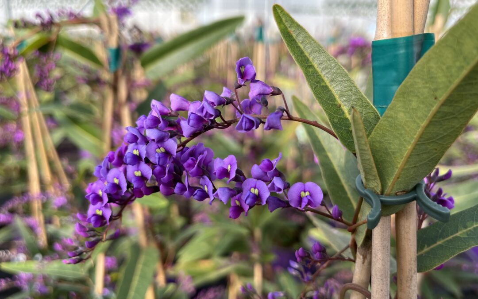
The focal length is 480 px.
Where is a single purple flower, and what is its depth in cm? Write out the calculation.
Location: (305, 195)
Opposite edges: (288, 195), (323, 195)
Apparent span = 323 - 288 = 35 px
Physical span ≈ 1.2 cm
Distance from the camera = focal length · physical span / apparent span = 480 · 1.2 / 35 = 16.5 cm
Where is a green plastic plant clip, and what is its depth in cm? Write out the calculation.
Location: (400, 200)
Opposite edges: (359, 193), (449, 210)
Apparent span = √((449 - 359)² + (210 - 193)²) = 92 px
Physical span ≈ 2.7 cm
Distance from the camera = focal length · physical span / apparent span = 480 · 2.7 / 92 = 14.1 cm
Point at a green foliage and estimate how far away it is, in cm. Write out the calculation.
Location: (325, 79)
Opposite edges: (275, 4), (367, 135)
Apparent span = √((367 - 275)² + (135 - 4)²) = 160 px
Physical span ≈ 5.1 cm
Distance from the camera = focal length · physical span / apparent span = 480 · 5.1 / 160 = 15.3 cm
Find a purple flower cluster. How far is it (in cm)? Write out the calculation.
Location: (186, 166)
Opposite edges: (88, 185), (279, 155)
Apparent span = √((279 - 88)² + (185 - 155)²) = 193 px
Physical span ≈ 6.6 cm
Distance from the camera = focal length · physical span / apparent span = 480 · 6.6 / 193 = 16.4 cm
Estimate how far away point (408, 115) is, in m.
0.134
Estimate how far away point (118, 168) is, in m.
0.173
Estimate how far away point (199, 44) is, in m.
0.371
